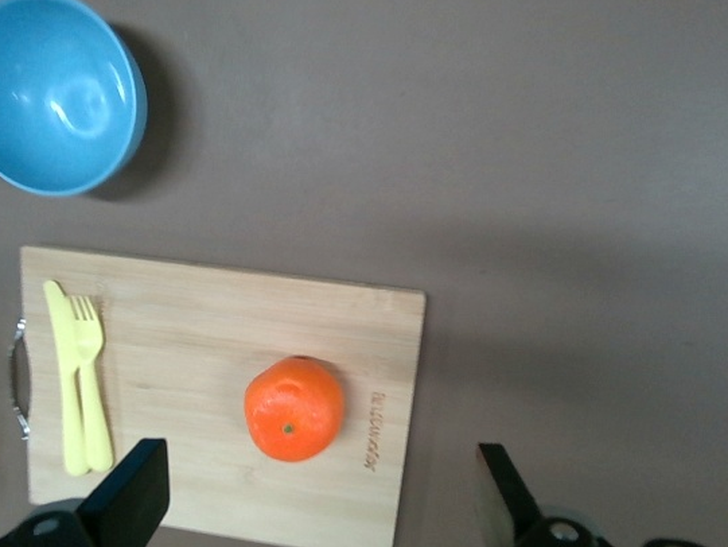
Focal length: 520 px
If I'm looking through this camera, how far away is point x=267, y=480, in m? Roughly is fine.
The camera is 0.44 meters from point x=267, y=480.

Give the depth of point x=618, y=108 relative to the camera. Answer in m. Roughly is fine.
Estimated at 0.38 meters.

What's the as-the-crow-flies distance from point x=70, y=298 to point x=618, y=108, in m? Roughly is fine.
The distance is about 0.45 meters.

What distance separates point x=105, y=425 from point x=369, y=244, in m? Roughly is fine.
Just about 0.27 meters.

camera distance: point x=369, y=244 less than point x=116, y=493?
no

